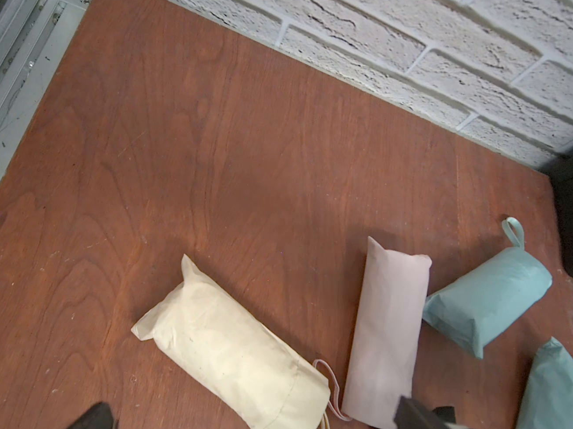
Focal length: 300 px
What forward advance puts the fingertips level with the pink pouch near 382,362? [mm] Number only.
139
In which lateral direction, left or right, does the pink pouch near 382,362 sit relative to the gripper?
right
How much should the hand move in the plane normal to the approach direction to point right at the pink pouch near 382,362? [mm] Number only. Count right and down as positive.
(118, 132)
